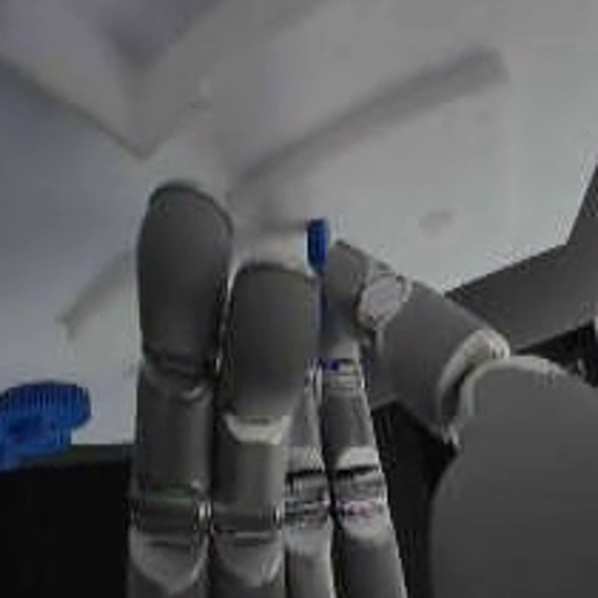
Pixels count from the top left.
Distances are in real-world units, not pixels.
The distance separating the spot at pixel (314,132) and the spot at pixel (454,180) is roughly six centimetres.
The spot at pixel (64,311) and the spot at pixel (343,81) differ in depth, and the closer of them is the spot at pixel (343,81).
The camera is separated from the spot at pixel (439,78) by ten centimetres.
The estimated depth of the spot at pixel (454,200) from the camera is fifteen centimetres.
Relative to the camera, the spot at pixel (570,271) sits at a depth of twenty-eight centimetres.
